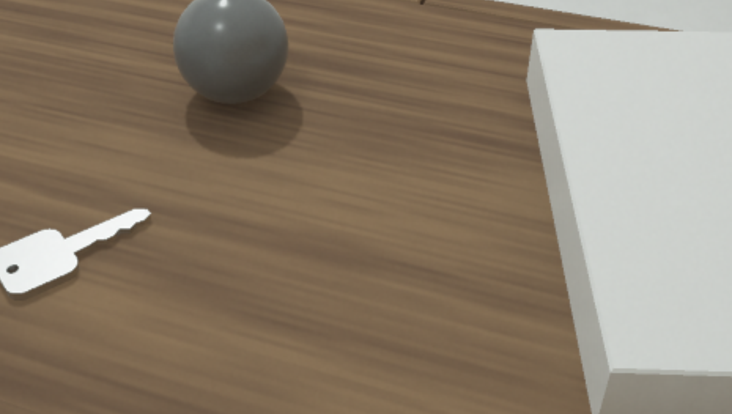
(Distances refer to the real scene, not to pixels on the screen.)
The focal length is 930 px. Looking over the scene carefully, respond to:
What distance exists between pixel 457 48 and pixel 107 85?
0.142m

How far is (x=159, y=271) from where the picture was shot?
0.284 meters

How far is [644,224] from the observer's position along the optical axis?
267mm

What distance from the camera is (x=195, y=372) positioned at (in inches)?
10.09

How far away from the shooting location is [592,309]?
0.813ft

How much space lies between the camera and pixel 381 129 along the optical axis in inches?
13.34

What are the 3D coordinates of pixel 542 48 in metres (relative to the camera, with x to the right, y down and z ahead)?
(0.064, -0.058, 0.336)

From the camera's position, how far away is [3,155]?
326 mm

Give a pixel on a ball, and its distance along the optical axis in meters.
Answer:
(230,46), 0.320 meters

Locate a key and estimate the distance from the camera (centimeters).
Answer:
(54, 255), 28.4 centimeters

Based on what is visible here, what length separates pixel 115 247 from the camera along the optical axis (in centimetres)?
29.2

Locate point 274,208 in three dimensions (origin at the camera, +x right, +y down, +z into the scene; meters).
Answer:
(-0.030, 0.000, 0.306)

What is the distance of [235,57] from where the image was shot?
32.1cm
